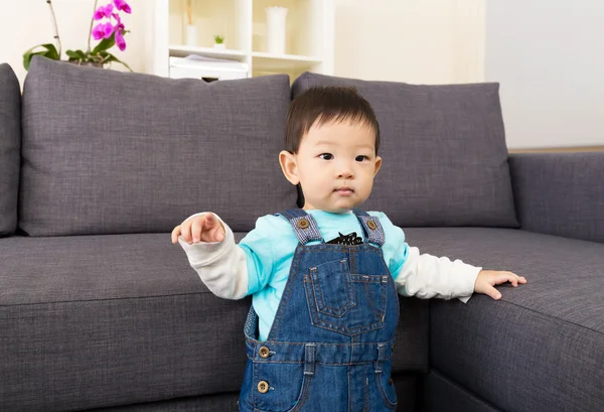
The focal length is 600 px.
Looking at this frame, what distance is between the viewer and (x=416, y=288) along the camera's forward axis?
1086 millimetres

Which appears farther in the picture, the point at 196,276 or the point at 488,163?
the point at 488,163

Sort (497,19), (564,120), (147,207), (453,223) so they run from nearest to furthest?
(147,207) → (453,223) → (564,120) → (497,19)

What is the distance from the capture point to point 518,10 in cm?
296

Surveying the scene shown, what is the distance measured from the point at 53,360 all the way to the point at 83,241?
46 centimetres

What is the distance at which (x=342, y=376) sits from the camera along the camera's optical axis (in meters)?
0.91

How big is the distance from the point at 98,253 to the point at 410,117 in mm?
1012

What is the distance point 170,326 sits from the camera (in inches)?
40.4

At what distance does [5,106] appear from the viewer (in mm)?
1531

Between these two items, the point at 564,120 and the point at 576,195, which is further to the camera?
the point at 564,120

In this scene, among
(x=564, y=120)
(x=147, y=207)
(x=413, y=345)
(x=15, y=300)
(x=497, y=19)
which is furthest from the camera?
(x=497, y=19)

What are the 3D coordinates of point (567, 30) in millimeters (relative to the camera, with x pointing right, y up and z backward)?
(1163, 768, -2619)

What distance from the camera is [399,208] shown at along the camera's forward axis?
1.73m

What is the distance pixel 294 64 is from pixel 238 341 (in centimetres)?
225

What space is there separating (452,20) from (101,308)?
125 inches

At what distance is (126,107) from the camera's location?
1561 mm

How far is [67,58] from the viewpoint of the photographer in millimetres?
2717

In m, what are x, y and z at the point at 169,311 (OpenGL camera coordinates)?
(-0.23, -0.18, -1.02)

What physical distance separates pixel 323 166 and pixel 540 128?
212 centimetres

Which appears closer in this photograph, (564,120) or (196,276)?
(196,276)

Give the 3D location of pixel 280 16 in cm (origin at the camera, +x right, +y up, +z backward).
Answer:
(-11, 95, -299)

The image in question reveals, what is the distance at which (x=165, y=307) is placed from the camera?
102cm

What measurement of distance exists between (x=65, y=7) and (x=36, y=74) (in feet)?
4.80
